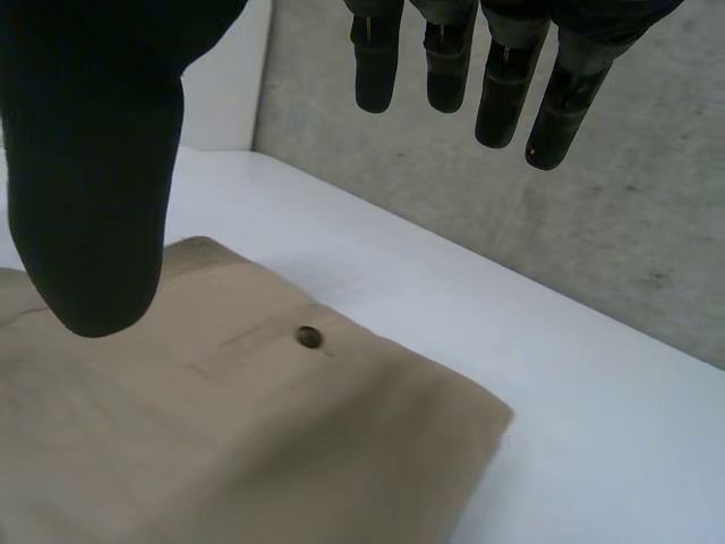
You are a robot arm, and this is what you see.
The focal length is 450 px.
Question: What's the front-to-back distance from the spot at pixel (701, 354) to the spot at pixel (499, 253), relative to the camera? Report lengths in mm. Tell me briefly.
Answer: 134 mm, approximately.

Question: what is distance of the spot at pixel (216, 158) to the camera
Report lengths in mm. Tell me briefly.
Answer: Estimated at 854 mm.

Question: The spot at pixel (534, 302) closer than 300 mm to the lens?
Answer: no

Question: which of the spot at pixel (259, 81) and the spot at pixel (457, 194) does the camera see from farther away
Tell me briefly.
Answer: The farther one is the spot at pixel (259, 81).

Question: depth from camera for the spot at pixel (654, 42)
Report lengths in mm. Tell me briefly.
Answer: The spot at pixel (654, 42) sits about 525 mm away.

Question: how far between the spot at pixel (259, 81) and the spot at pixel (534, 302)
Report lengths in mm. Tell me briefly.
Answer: It comes to 689 mm.

